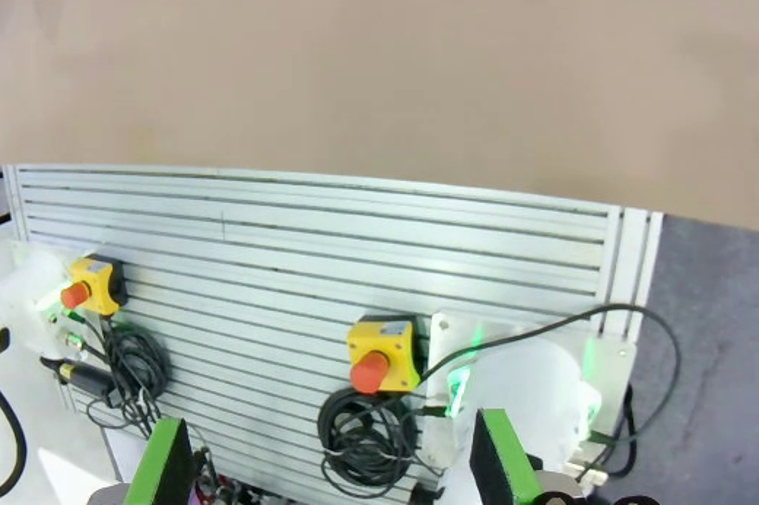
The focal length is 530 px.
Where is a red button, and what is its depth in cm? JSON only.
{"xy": [368, 374], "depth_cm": 57.0}
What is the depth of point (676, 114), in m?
0.31
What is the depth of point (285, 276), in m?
0.69
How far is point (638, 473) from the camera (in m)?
1.37
